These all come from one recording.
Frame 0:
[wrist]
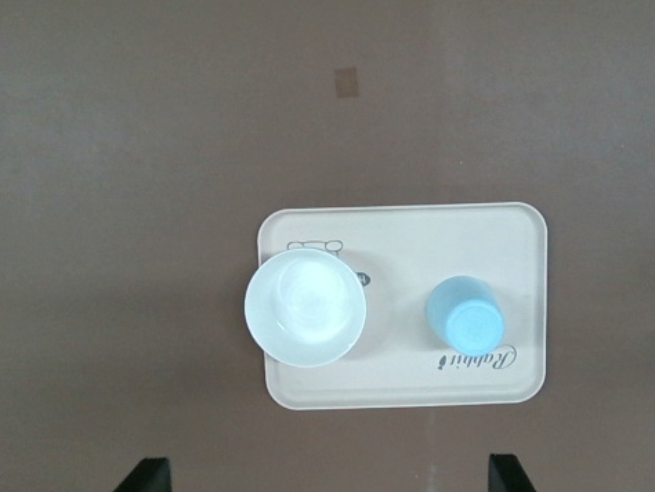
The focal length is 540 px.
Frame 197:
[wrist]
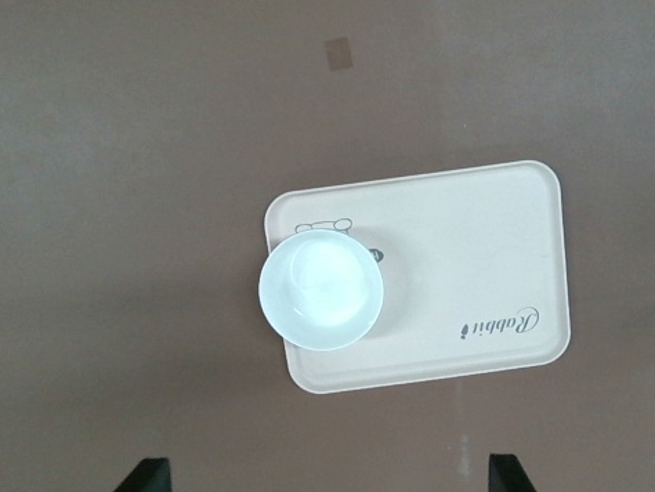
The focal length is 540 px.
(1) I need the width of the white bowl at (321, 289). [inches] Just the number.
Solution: 4.7
